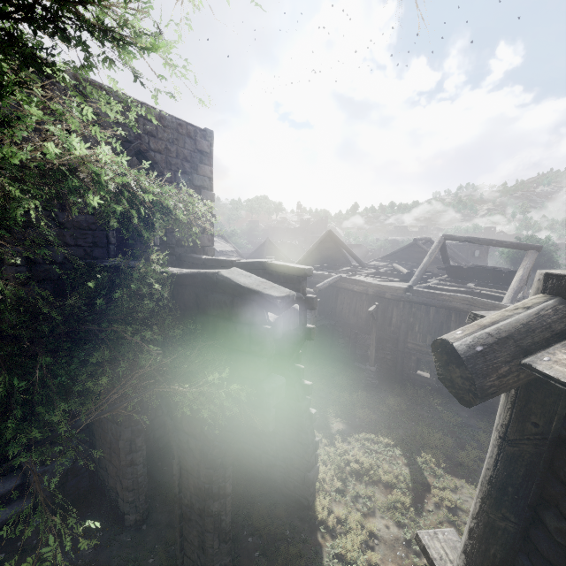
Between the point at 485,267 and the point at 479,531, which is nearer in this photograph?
the point at 479,531

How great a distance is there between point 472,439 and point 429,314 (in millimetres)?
5977

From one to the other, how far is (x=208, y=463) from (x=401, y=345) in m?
13.9

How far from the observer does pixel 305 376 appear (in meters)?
17.1

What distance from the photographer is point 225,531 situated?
17.8ft

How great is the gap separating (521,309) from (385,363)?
16337 mm

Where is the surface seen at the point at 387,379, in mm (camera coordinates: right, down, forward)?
(6261, 5785, 16906)

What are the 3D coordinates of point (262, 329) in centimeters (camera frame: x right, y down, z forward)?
(-31, 69, 418)

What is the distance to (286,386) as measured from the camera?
805 centimetres

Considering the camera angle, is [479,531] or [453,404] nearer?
[479,531]

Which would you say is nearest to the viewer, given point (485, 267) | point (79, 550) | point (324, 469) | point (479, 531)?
point (479, 531)

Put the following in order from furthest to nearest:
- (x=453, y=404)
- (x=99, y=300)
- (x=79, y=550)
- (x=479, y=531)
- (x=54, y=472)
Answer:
(x=453, y=404) > (x=54, y=472) > (x=79, y=550) > (x=99, y=300) > (x=479, y=531)

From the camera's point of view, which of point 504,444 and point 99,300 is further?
point 99,300

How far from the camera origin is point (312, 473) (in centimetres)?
801

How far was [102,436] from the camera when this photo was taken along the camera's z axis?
7.45 meters

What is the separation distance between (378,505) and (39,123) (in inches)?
536

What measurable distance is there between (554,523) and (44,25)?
4.50m

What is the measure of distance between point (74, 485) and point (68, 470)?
22.4 inches

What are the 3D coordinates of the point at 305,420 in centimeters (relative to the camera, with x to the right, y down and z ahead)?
(63, 384, 791)

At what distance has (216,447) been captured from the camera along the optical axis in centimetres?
498

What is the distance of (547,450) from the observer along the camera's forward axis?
2.19 m

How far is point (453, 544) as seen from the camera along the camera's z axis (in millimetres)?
3428

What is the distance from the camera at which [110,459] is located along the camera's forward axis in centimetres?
733
